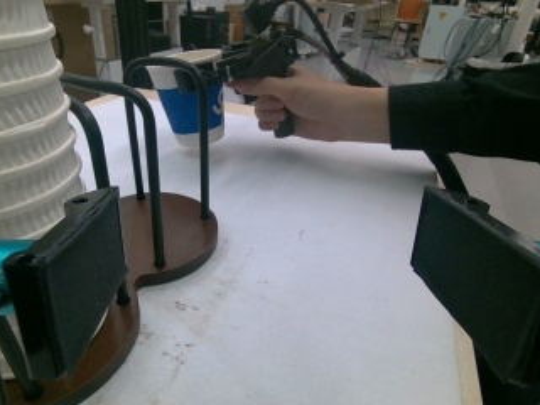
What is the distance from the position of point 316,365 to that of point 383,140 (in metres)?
0.261

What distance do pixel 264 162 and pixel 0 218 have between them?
1.040 ft

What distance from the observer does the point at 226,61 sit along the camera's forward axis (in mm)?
340

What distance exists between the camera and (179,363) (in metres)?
0.196

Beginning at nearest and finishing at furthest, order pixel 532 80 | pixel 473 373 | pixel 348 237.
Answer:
pixel 473 373
pixel 348 237
pixel 532 80

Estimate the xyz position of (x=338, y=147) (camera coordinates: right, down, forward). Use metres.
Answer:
(0.087, -0.071, 0.486)

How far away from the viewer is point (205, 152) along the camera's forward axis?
0.268m

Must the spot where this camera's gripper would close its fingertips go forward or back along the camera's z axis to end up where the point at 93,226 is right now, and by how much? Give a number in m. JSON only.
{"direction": "back", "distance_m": 0.032}

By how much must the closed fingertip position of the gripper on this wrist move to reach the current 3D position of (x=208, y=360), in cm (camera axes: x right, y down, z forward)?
(-3.3, 8.0, 8.5)

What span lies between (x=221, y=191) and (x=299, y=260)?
119 mm

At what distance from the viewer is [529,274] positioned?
0.067 meters

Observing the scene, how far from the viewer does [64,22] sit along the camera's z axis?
2.043 m

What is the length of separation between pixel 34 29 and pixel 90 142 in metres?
0.052

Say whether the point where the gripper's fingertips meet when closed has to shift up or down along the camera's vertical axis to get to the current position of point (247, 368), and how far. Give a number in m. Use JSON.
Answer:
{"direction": "down", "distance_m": 0.083}

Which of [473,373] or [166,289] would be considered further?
[166,289]

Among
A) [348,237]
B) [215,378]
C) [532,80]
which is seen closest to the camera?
[215,378]

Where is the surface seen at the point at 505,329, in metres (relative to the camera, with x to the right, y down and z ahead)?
(0.044, 0.024, 0.072)

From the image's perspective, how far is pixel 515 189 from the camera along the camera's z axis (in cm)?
202.6

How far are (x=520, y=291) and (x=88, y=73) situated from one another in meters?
2.452

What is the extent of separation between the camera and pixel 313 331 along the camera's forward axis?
0.225m

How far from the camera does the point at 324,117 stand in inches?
15.39

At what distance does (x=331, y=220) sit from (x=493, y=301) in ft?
0.855

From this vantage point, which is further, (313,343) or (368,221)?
(368,221)

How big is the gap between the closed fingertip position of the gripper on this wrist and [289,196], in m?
0.251

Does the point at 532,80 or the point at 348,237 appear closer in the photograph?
the point at 348,237

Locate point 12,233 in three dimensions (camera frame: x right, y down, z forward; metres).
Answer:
(-0.100, 0.012, 0.133)

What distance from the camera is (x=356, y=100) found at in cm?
37.7
